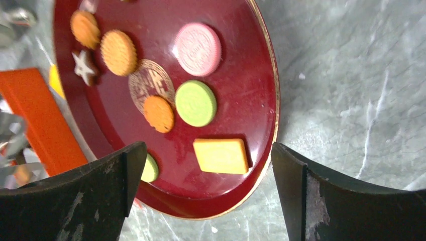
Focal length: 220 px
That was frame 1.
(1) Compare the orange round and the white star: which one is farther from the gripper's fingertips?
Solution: white star
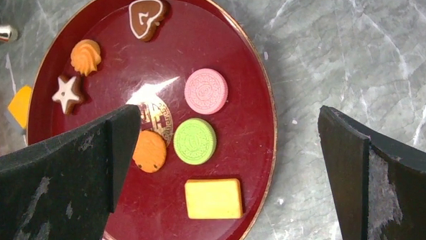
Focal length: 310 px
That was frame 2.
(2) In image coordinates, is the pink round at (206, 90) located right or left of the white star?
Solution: right
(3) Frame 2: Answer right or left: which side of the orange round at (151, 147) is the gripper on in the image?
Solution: right
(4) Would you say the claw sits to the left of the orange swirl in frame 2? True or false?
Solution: false
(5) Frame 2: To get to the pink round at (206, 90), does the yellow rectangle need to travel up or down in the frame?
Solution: up
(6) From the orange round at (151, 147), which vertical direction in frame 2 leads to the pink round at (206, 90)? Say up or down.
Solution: up
